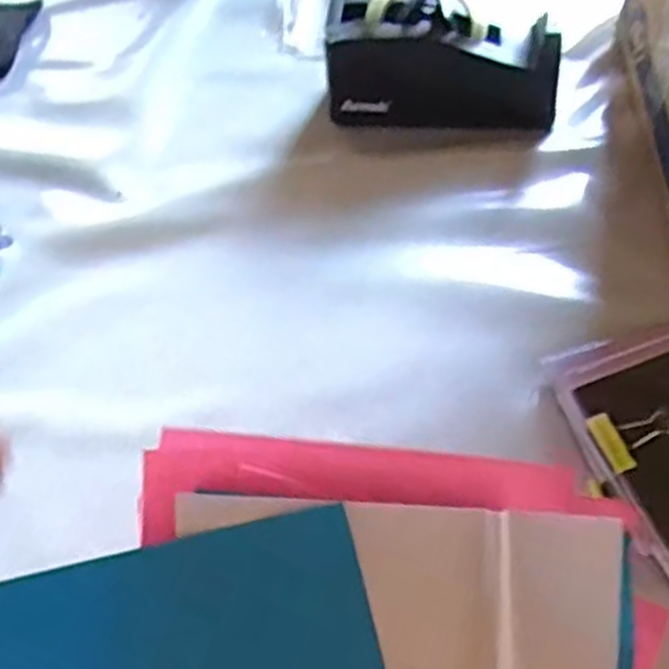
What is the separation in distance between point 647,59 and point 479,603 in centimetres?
51.3

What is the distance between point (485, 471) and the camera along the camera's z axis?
0.394m

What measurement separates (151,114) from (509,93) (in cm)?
32.7

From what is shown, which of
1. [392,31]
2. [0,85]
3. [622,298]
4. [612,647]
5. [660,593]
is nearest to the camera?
[612,647]

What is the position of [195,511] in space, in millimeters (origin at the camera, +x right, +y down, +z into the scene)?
(-68, 87, 388)

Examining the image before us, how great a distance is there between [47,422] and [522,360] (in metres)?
0.347

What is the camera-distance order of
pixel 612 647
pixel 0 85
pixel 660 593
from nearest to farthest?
pixel 612 647 → pixel 660 593 → pixel 0 85

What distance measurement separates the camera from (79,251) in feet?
2.177

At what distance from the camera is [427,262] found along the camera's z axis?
636mm

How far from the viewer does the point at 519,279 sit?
2.042ft

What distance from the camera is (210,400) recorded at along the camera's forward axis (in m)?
0.597

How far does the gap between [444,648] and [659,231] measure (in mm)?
420

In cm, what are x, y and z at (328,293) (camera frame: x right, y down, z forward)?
(-0.4, -3.2, 62.5)

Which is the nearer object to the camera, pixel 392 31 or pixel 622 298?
pixel 622 298

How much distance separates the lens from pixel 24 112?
79.1 centimetres

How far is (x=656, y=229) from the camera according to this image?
25.68 inches

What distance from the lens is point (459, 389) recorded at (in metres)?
0.577

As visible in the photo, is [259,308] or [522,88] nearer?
[259,308]

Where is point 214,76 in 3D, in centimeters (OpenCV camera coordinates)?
(-11.7, -25.1, 78.9)

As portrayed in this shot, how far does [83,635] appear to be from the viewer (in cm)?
38.9

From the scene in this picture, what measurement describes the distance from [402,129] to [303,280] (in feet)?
0.652

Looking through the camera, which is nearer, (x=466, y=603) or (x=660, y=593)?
(x=466, y=603)
